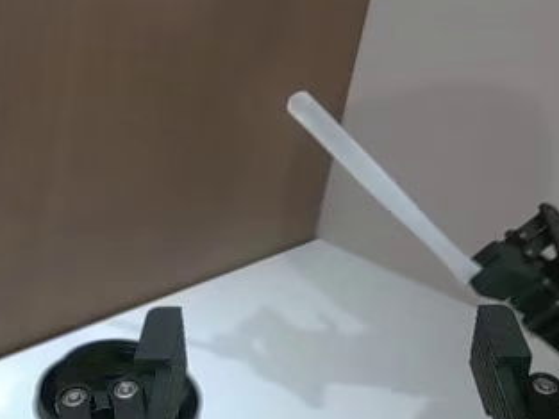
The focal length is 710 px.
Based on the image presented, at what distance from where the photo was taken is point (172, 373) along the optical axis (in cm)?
15.7

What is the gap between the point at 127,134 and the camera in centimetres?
59.2

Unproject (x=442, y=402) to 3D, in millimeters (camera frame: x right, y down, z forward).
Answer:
(148, 175, 641)

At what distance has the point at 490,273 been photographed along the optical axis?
0.313 meters

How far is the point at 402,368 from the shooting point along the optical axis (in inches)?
26.90

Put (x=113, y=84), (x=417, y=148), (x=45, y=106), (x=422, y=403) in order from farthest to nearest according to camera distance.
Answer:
(x=417, y=148)
(x=422, y=403)
(x=113, y=84)
(x=45, y=106)

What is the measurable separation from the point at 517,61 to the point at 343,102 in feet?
0.740

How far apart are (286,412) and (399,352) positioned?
194 millimetres

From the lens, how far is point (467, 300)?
87.5 centimetres

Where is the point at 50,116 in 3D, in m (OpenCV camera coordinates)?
(-0.167, -0.068, 0.518)

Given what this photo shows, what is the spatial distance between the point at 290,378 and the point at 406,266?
0.339 metres

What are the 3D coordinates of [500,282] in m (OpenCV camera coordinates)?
(0.100, 0.033, 0.316)

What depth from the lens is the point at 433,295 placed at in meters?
0.877

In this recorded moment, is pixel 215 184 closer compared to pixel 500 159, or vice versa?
pixel 215 184

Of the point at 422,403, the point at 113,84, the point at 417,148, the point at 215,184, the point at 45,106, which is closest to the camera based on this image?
the point at 45,106

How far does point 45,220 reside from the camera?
552 mm

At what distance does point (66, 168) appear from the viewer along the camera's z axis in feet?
1.807

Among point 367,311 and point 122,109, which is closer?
point 122,109

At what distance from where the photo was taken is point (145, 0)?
1.809ft

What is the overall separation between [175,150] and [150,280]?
13.6cm

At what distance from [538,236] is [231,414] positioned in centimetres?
30.2

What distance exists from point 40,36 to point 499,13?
1.661 ft

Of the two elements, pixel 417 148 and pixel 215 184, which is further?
pixel 417 148
